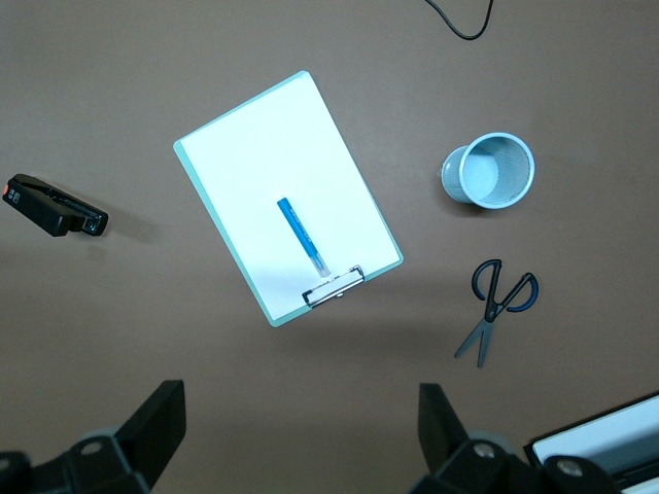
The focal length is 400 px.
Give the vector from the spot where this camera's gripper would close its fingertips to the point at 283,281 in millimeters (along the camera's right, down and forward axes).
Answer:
(-61, -11, 426)

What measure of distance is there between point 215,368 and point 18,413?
0.329 metres

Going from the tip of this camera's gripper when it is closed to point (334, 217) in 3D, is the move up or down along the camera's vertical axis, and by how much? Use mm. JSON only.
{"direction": "up", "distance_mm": 105}

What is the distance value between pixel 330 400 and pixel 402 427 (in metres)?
0.118

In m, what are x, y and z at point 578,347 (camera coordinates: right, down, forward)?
(0.366, 0.147, 0.587)

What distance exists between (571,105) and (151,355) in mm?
717

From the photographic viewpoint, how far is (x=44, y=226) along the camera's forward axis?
0.513 m

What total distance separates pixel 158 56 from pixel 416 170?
1.327ft

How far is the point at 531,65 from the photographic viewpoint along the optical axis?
21.64 inches

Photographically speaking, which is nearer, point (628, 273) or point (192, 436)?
point (628, 273)

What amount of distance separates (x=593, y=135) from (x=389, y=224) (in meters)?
0.312

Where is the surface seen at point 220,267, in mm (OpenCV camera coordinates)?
(-166, 27, 594)

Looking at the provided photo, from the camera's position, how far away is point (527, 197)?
0.568 metres

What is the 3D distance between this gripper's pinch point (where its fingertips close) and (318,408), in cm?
48.4

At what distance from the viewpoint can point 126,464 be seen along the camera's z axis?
106 millimetres

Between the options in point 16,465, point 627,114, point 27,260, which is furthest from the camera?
point 27,260

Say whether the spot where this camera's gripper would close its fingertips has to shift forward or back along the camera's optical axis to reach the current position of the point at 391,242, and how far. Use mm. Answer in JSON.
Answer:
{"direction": "forward", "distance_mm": 415}

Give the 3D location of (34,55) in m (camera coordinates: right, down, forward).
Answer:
(-0.430, -0.280, 0.571)

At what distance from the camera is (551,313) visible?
0.584 meters

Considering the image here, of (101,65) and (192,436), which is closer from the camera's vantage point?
(101,65)

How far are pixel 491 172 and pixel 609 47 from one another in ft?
0.764

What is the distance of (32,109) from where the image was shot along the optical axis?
57.9cm

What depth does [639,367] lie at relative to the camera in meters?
0.587

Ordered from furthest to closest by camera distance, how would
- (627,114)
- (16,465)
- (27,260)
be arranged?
(27,260) → (627,114) → (16,465)

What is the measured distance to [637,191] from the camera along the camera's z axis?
22.13 inches

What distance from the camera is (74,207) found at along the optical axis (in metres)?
0.577

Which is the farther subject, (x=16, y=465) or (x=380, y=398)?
(x=380, y=398)
